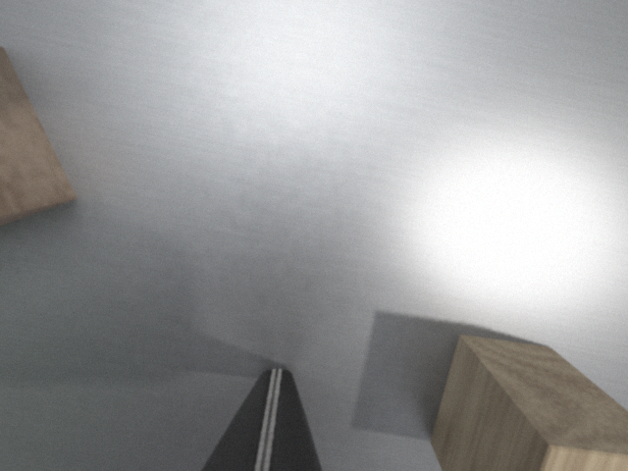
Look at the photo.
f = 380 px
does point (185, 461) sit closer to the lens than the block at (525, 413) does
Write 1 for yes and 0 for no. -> 0
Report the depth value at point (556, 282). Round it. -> 11 centimeters.
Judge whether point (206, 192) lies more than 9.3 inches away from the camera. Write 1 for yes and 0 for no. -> 0
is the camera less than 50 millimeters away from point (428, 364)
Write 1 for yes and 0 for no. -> 0
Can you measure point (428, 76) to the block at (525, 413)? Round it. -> 8 centimeters.
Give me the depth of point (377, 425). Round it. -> 12 centimeters.
